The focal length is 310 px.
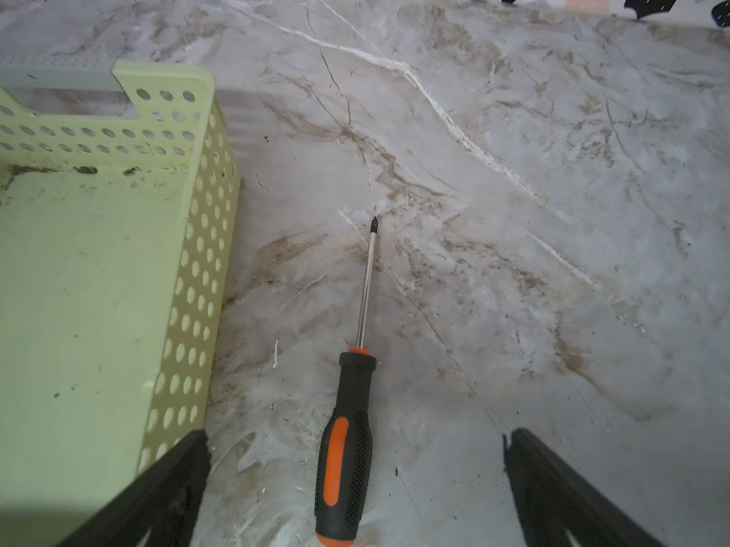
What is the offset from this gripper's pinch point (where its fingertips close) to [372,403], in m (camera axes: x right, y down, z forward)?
(0.006, 0.032, 0.114)

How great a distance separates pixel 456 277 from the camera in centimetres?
24.3

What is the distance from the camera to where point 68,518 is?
17.8 centimetres

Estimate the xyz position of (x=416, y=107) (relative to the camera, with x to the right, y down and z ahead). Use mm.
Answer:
(50, -151, 299)

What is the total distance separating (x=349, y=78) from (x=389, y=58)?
0.050m

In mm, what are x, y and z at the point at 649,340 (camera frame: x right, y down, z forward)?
(215, 47, 235)

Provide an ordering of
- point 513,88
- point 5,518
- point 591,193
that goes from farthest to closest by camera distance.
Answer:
point 513,88 > point 591,193 > point 5,518

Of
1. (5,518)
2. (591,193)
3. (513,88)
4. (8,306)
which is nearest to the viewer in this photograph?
(5,518)

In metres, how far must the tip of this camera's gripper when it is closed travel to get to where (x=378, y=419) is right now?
0.119

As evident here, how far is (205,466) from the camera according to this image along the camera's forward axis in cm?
9.3

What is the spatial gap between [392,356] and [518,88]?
0.285 meters

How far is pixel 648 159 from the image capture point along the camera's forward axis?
0.293 m

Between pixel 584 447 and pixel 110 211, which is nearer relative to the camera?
pixel 584 447

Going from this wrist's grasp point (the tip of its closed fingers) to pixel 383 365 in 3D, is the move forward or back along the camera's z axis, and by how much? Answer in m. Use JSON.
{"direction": "forward", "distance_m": 0.123}

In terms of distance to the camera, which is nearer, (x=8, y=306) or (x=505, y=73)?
(x=8, y=306)

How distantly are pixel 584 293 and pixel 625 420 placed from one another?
0.086m

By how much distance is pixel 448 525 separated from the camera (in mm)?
190

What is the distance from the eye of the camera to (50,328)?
0.692 ft

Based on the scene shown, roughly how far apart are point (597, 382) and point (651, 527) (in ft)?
0.267

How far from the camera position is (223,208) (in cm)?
21.6

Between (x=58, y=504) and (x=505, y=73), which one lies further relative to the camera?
(x=505, y=73)

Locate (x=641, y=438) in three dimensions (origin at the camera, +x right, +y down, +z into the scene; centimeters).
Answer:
(18.8, 10.5, 21.2)

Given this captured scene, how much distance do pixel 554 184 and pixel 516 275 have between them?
95 mm

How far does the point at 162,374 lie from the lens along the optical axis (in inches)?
5.58

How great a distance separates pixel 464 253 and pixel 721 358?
0.660 ft

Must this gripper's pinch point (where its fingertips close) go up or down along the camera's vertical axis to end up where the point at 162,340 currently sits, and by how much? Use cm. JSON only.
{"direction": "up", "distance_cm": 2.2}

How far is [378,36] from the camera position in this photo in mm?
329
